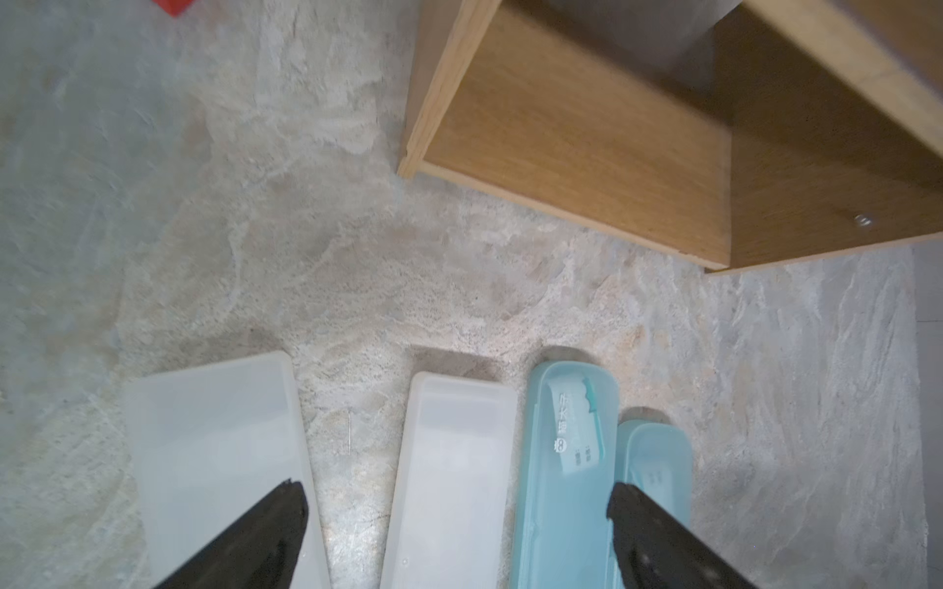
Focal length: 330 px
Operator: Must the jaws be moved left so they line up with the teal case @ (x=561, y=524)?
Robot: no
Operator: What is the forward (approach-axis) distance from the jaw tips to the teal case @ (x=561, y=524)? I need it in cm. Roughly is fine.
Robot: 8cm
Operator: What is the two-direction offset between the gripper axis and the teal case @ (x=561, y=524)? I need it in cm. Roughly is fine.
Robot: 7cm right and 14cm down
